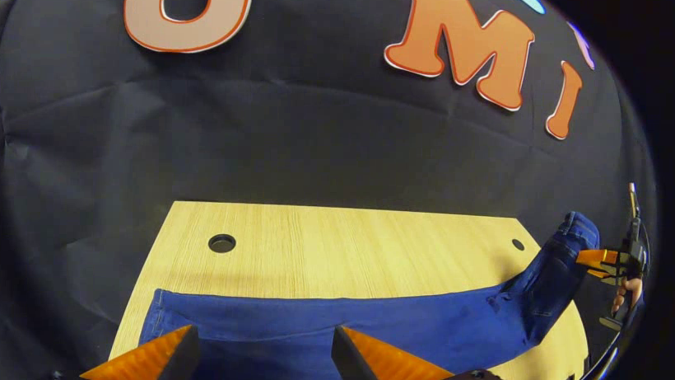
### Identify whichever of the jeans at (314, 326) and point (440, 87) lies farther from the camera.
Point (440, 87)

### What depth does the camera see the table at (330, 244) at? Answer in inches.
~19.5 inches

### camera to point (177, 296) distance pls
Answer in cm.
~28.8 centimeters

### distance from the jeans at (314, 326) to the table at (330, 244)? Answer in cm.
~20.7 centimeters

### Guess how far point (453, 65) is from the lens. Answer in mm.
~419 millimeters

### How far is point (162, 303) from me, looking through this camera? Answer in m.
~0.269 meters

